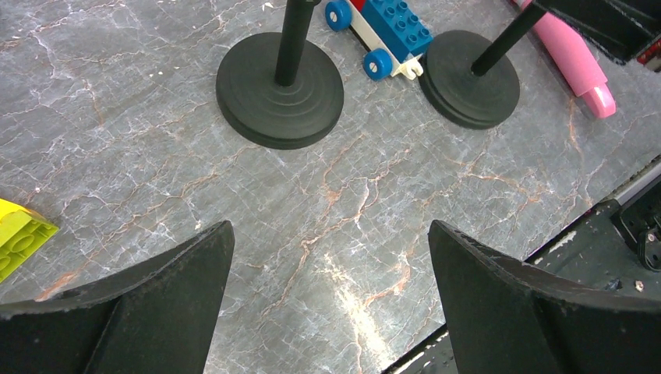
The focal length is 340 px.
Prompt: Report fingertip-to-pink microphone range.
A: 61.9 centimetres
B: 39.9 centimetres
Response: B

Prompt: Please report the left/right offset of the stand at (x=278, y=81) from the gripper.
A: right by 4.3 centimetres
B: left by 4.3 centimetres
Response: B

